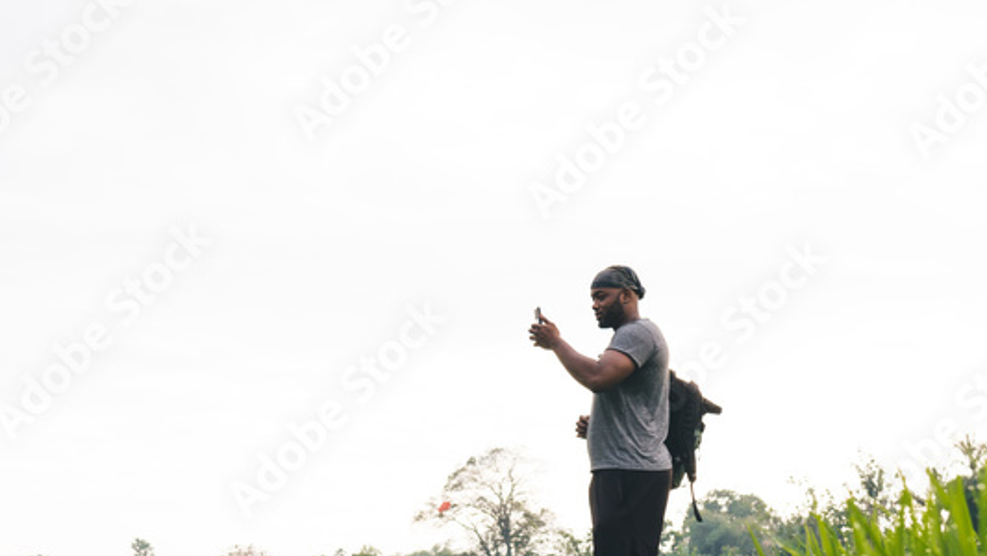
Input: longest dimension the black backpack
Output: 0.62 metres
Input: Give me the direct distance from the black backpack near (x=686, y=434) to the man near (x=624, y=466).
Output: 0.87 metres
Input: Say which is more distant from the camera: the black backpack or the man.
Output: the black backpack
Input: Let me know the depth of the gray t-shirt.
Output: 4.21 metres
